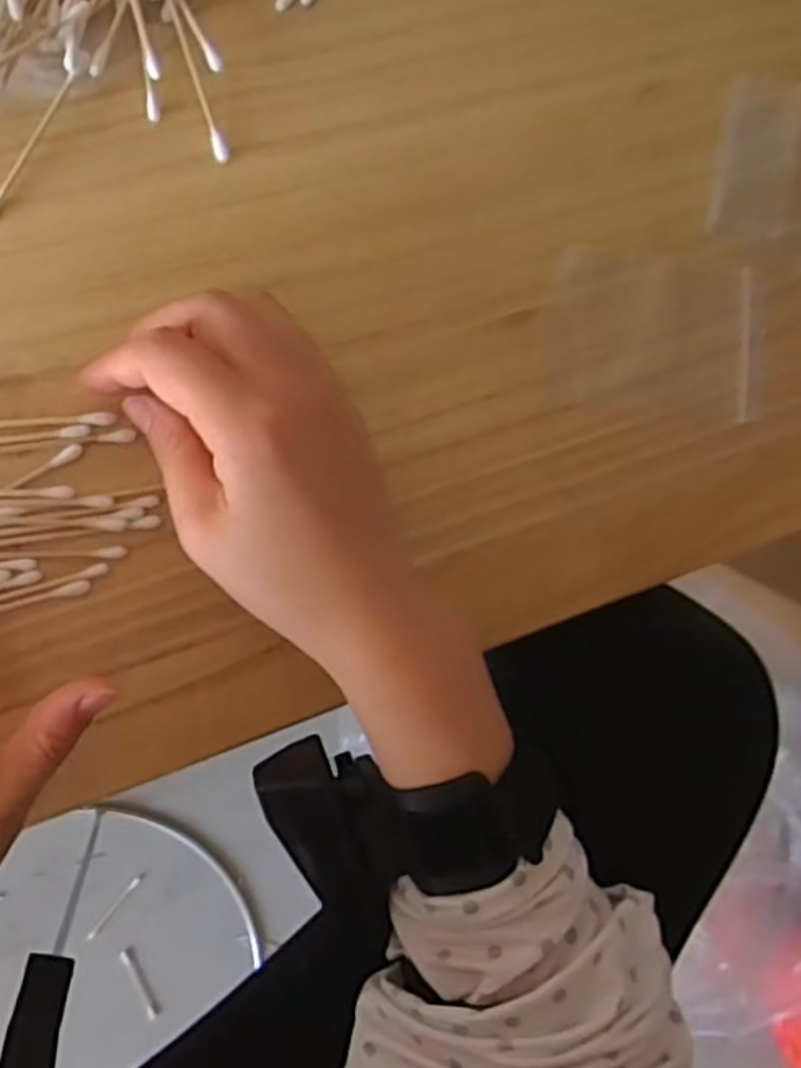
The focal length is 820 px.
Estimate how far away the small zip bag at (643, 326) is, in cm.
34.9
